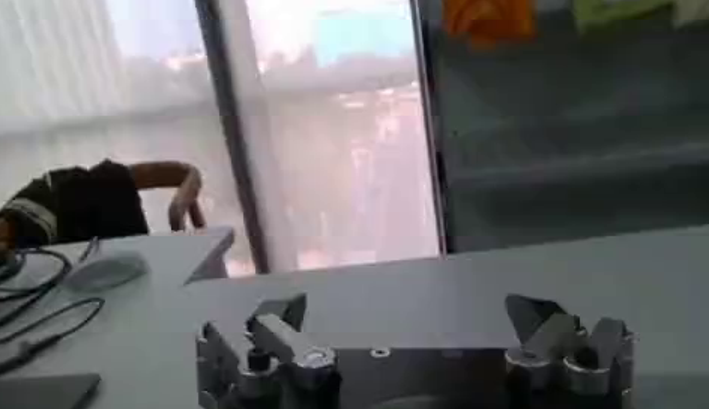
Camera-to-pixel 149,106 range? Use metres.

1.85 m

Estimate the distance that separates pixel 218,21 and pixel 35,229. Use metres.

0.86 m

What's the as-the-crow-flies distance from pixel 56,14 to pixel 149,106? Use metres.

0.45 m

